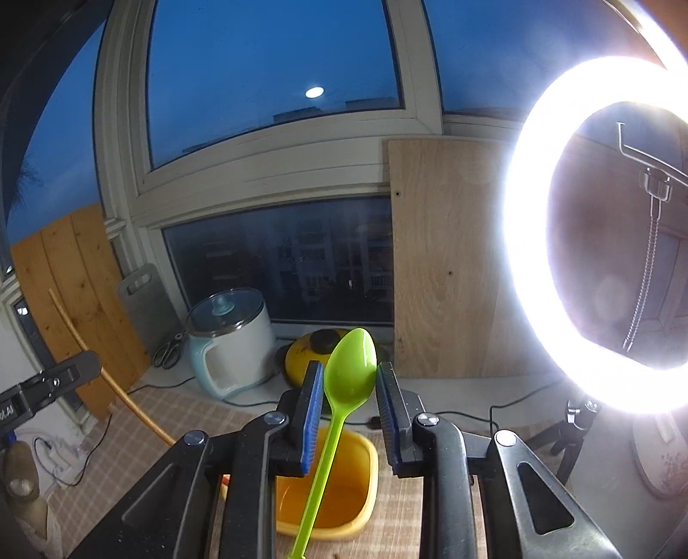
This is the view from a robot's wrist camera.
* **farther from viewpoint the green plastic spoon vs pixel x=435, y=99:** pixel x=435, y=99
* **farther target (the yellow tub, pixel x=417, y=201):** pixel x=417, y=201
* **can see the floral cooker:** NO
